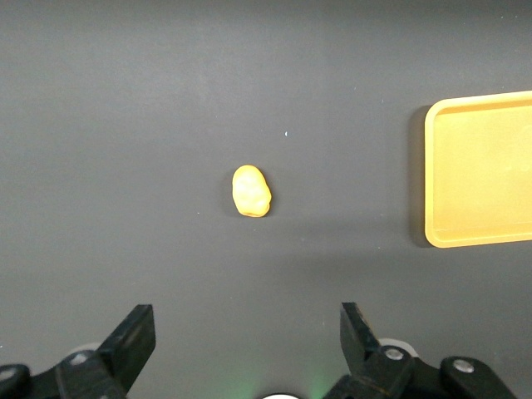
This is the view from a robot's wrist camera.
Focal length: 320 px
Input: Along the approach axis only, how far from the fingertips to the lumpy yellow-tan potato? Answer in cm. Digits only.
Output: 40.0
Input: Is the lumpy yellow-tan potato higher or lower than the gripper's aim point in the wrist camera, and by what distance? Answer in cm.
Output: up: 4.0
